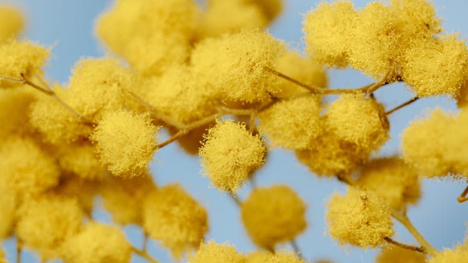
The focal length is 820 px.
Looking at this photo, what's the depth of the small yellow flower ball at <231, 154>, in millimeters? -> 91
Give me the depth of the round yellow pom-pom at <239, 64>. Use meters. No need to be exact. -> 0.09
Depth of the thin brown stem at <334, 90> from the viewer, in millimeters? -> 100
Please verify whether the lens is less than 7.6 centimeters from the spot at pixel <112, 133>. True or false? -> false
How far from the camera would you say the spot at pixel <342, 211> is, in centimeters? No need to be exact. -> 10
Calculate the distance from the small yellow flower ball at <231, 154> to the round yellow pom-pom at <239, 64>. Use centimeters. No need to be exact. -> 1
